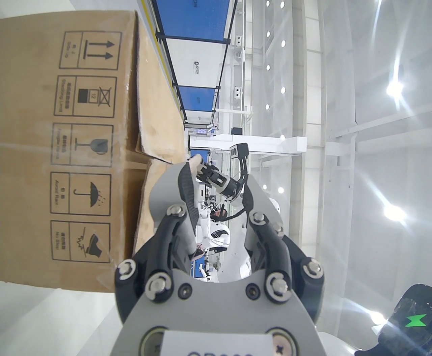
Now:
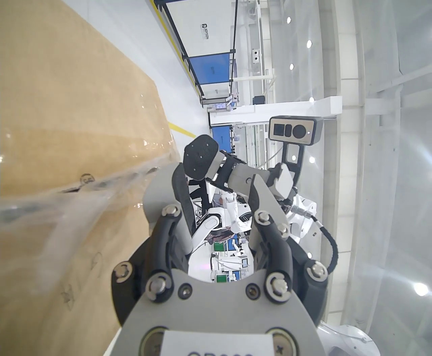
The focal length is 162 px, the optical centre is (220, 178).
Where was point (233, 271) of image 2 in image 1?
hidden
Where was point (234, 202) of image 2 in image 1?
[207, 218]
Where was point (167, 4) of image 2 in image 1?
[167, 39]
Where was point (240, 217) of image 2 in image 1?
[212, 233]
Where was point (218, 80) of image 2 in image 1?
[202, 109]
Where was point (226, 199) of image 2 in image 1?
[201, 215]
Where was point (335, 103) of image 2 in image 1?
[301, 142]
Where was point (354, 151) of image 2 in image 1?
[316, 184]
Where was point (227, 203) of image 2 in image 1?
[201, 219]
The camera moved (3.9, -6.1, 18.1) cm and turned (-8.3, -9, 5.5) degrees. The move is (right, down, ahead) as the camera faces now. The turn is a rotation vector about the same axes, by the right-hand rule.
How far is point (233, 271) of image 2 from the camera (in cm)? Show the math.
In image 1: hidden, so can't triangulate
Depth by eye ≈ 551.4 cm
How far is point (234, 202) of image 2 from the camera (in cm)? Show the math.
In image 1: (207, 218)
Lens distortion: small
Without the rotation = (207, 218) rotated by (8.3, 9, -5.5) degrees = (235, 194)
Shift in y = 194 − 202 = -8 px, too small to triangulate
Depth by eye ≈ 183.2 cm
